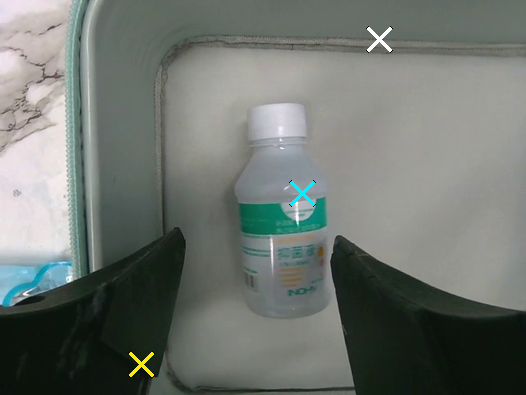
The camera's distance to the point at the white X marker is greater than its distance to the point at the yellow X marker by 6.5 cm.
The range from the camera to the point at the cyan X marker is 14.6 cm.
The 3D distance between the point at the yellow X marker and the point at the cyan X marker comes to 9.1 cm.
